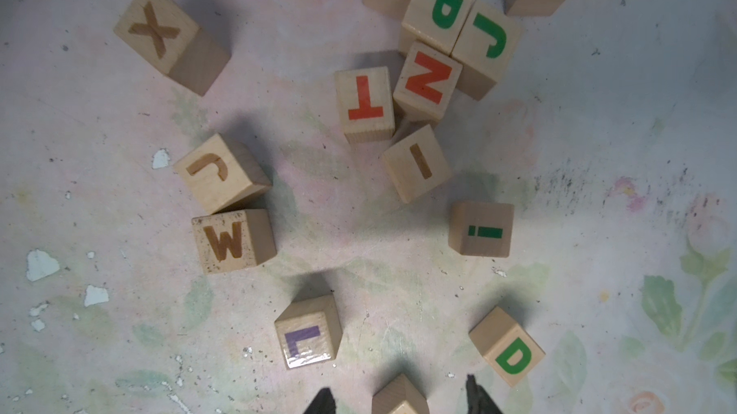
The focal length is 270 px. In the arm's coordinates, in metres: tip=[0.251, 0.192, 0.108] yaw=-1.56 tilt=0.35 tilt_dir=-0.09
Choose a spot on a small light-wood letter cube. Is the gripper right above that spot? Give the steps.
Small light-wood letter cube: at (481, 221)
Going straight down, the gripper lands at: (390, 300)
Error right in the picture ~ 0.052 m
Error up in the picture ~ 0.053 m
Picture right, in the arm's axes = (cos(yaw), sin(yaw)) = (cos(-1.56), sin(-1.56)) = (0.011, -1.000)
Picture up, in the arm's axes = (-sin(yaw), cos(yaw)) = (1.000, 0.011)
Move = error right * picture right + error up * picture up = 0.052 * (0.011, -1.000) + 0.053 * (1.000, 0.011) = (0.054, -0.051) m
Target = tip + move = (0.251, 0.192) + (0.054, -0.051) = (0.305, 0.141) m
Distance to move = sqrt(0.054**2 + (-0.051)**2) = 0.074 m
Lined up (within 0.02 m)? 0.074 >= 0.02, so no
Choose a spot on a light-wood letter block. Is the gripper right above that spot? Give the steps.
Light-wood letter block: at (308, 326)
Going straight down, the gripper lands at: (390, 300)
Error right in the picture ~ -0.049 m
Error up in the picture ~ -0.003 m
Picture right, in the arm's axes = (cos(yaw), sin(yaw)) = (cos(-1.56), sin(-1.56)) = (0.011, -1.000)
Picture up, in the arm's axes = (-sin(yaw), cos(yaw)) = (1.000, 0.011)
Move = error right * picture right + error up * picture up = -0.049 * (0.011, -1.000) + (-0.003) * (1.000, 0.011) = (-0.004, 0.049) m
Target = tip + move = (0.251, 0.192) + (-0.004, 0.049) = (0.247, 0.241) m
Distance to move = sqrt((-0.004)**2 + 0.049**2) = 0.049 m
Lined up (within 0.02 m)? 0.049 >= 0.02, so no
